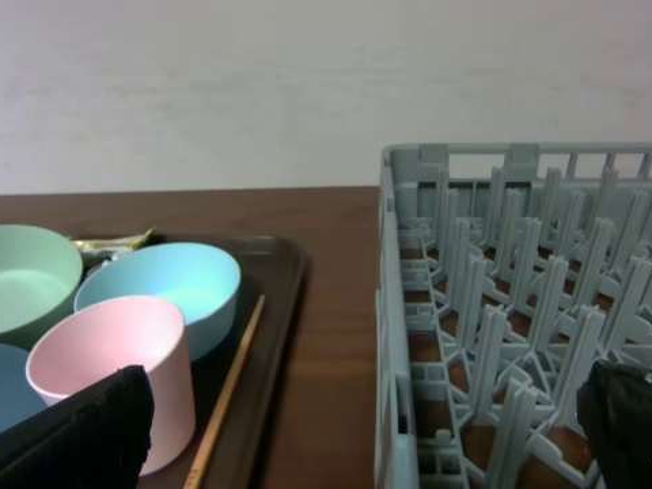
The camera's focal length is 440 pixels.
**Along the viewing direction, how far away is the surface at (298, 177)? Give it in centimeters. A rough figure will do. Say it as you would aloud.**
Sixty-two centimetres

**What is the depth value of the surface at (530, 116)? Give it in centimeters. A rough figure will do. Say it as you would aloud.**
Fifty-five centimetres

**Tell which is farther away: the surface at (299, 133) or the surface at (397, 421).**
The surface at (299, 133)

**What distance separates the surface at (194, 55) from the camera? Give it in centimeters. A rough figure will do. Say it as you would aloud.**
Fifty-four centimetres

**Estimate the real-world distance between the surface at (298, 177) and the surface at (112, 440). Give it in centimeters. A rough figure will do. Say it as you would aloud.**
Fifty-five centimetres

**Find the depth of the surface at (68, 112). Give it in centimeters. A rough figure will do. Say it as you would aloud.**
Fifty-nine centimetres

